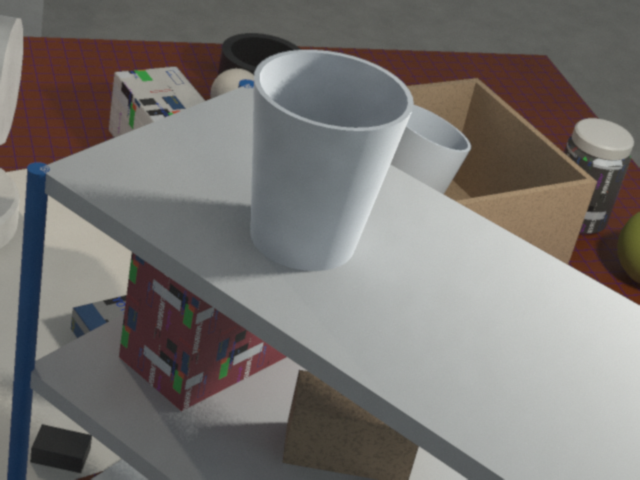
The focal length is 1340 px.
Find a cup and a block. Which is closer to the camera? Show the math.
Cup: pixel (319, 161), depth ≈ 67.2 cm
Block: pixel (61, 448), depth ≈ 99.1 cm
Compare the depths: 67.2 < 99.1
Closer to the camera: cup
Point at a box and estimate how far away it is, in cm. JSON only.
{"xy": [342, 435], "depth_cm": 79.4}
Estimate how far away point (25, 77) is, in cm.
146.1
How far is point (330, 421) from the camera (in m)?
0.789
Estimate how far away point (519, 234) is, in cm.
124.0
